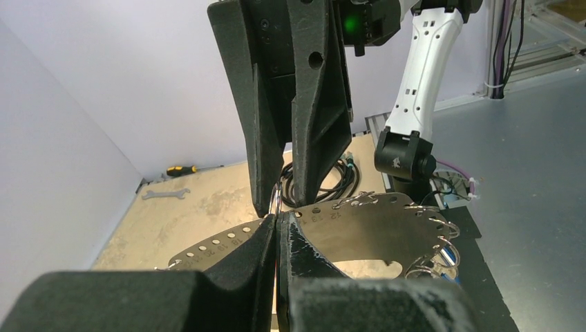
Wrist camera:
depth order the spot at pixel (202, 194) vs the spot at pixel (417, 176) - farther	the spot at pixel (202, 194)
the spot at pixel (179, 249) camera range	660 mm
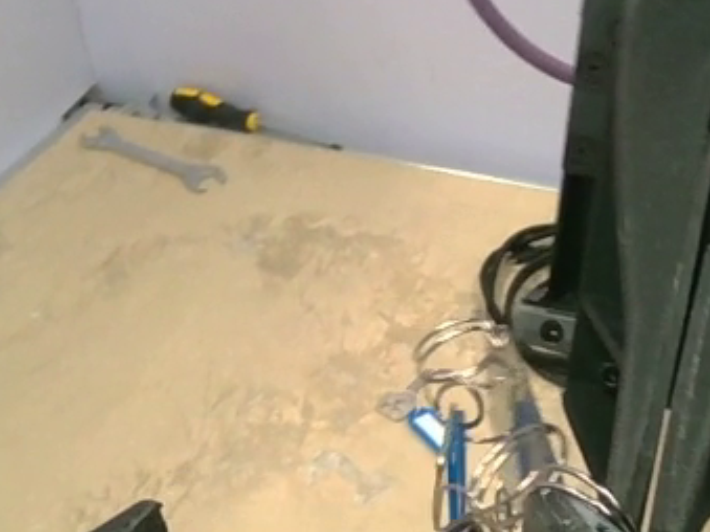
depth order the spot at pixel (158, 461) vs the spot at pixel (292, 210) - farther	the spot at pixel (292, 210)
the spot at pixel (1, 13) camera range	880 mm
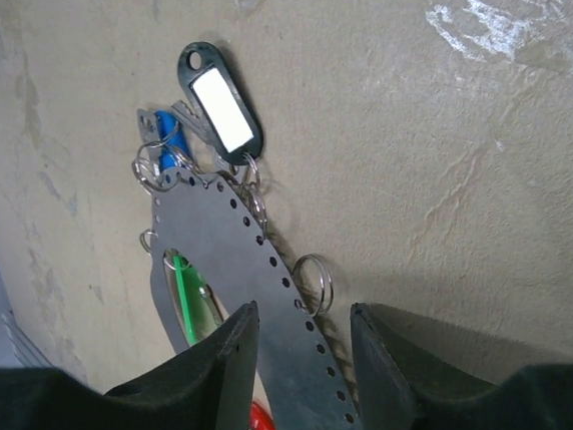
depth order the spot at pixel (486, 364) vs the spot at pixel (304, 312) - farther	the spot at pixel (304, 312)
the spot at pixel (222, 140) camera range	169 mm
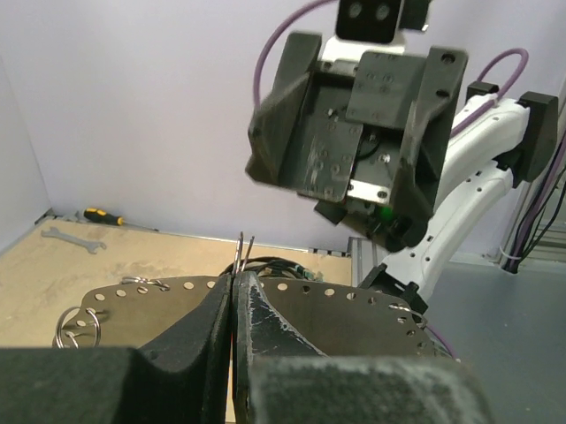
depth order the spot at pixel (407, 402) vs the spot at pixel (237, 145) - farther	the spot at pixel (237, 145)
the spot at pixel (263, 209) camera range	817 mm
